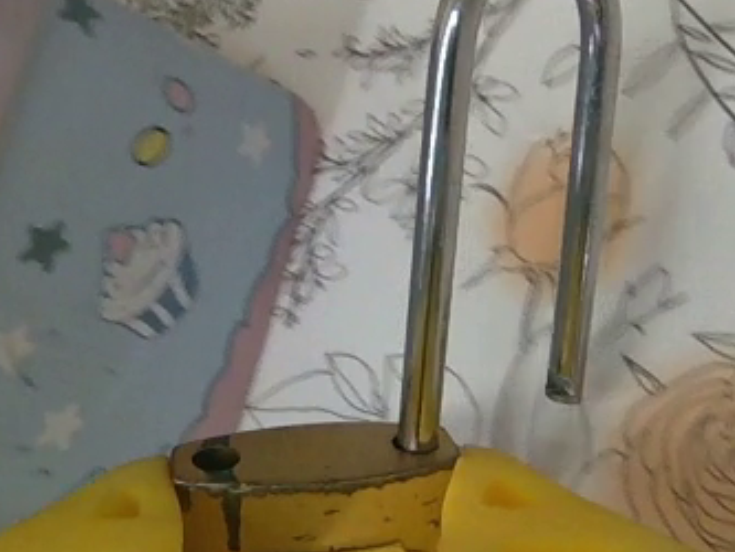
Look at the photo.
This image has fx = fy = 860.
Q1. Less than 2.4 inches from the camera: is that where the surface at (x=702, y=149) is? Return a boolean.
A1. False

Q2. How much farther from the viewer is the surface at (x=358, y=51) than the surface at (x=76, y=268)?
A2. 1.3 inches

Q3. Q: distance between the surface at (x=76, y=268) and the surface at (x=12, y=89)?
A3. 1.0 inches

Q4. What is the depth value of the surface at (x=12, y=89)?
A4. 3.8 inches

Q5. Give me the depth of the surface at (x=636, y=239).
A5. 4.4 inches

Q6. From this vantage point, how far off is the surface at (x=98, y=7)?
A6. 4.1 inches

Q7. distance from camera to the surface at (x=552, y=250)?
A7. 4.7 inches

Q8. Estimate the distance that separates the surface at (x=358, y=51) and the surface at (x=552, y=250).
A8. 1.9 inches

